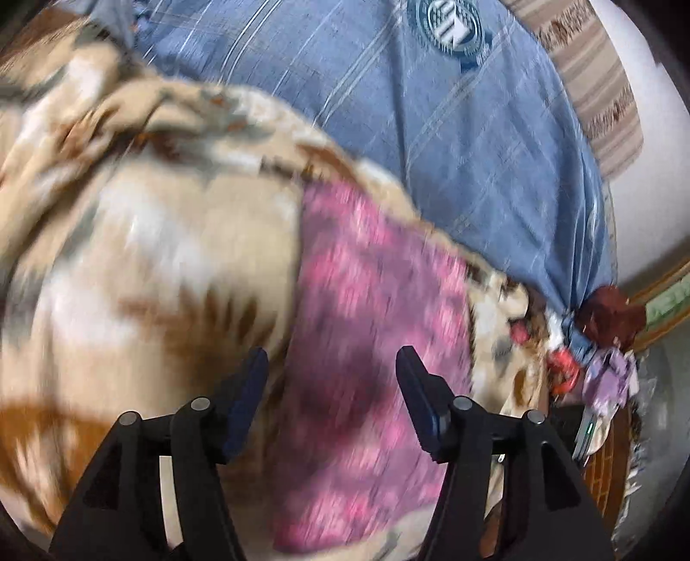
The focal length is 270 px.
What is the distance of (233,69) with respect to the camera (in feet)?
0.77

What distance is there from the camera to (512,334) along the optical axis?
1.642 ft

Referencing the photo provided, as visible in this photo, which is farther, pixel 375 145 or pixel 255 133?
pixel 375 145

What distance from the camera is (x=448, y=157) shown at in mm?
343

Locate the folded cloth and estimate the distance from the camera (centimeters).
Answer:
[367,345], 16.0 centimeters

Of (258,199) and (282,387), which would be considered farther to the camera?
(258,199)

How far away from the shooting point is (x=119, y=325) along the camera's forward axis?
0.12 metres

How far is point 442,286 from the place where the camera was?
0.884 ft

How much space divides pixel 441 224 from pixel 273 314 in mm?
343

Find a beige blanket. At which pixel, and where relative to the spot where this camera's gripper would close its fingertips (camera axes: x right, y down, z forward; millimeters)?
(142, 258), offset (-117, -50, 3)

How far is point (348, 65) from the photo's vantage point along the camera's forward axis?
0.829ft

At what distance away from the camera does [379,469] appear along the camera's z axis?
0.472 feet

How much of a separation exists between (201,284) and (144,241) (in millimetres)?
50

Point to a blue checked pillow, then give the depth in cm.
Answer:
[453,151], 33.7 cm

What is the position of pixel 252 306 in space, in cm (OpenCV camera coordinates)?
(-5.7, 1.7, 18.3)

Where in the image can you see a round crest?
(451, 30)

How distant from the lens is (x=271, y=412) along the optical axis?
0.16 m

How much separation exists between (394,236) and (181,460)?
23.3 cm

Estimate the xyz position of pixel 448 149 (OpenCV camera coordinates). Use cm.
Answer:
(17.4, -20.0, 33.5)

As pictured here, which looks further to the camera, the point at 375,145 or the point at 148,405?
the point at 375,145

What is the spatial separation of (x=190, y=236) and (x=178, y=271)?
0.086 ft
